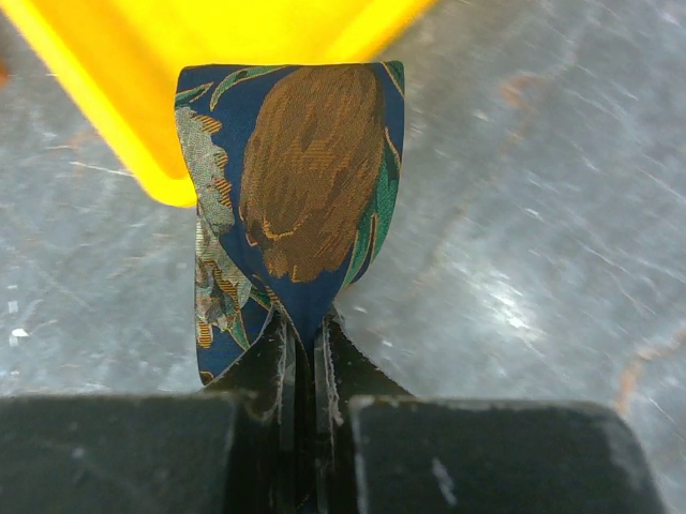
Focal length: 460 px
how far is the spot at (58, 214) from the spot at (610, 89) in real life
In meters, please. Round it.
0.32 meters.
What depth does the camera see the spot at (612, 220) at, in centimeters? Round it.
25 centimeters.
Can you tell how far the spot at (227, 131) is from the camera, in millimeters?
110 millimeters.
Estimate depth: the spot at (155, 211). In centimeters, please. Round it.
27 centimeters.
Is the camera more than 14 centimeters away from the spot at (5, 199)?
Yes.
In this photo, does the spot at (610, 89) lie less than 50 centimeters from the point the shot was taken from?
Yes.
